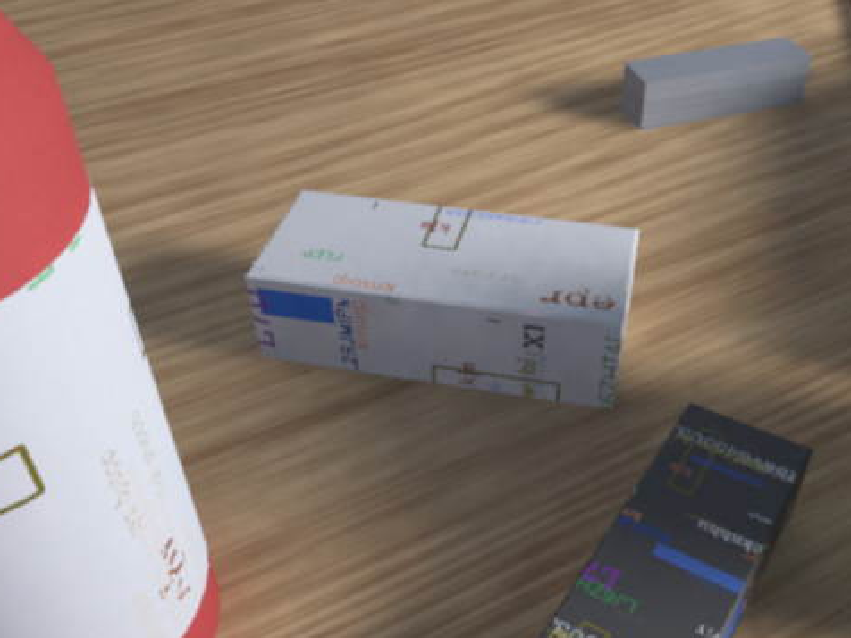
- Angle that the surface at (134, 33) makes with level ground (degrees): 0 deg
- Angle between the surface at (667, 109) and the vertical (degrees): 0 deg
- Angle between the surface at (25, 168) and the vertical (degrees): 0 deg
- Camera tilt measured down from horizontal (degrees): 39 deg
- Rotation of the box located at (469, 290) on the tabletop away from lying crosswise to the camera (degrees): 15 deg
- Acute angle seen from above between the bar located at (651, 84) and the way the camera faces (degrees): 76 deg
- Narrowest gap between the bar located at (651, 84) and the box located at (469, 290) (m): 0.11 m
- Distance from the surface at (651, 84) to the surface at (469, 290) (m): 0.16 m
